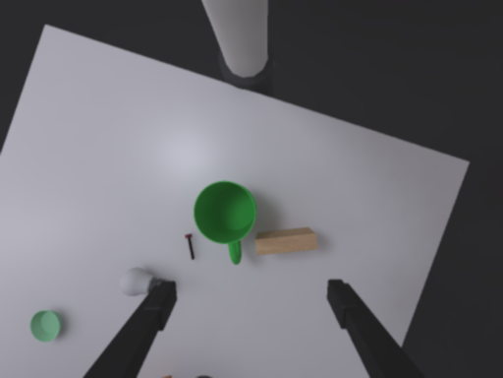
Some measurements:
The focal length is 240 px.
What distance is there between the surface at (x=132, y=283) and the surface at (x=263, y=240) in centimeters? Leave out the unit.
21.4

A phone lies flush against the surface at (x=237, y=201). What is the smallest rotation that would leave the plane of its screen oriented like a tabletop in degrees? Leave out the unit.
0

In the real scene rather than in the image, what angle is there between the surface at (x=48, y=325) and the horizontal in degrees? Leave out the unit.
1

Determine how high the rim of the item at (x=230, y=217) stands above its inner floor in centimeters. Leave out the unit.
8.1

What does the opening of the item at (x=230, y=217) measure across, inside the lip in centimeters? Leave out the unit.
7.9

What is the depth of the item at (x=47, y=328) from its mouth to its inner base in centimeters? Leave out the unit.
1.2

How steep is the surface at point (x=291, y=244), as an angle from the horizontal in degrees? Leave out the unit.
0

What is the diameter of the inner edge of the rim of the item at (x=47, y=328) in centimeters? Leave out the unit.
5.1

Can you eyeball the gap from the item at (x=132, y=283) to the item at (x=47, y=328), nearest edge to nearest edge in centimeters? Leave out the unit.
13.3

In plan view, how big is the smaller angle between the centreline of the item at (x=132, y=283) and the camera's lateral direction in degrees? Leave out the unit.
9

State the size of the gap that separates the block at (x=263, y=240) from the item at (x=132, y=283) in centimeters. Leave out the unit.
15.3

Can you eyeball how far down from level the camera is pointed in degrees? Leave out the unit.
85

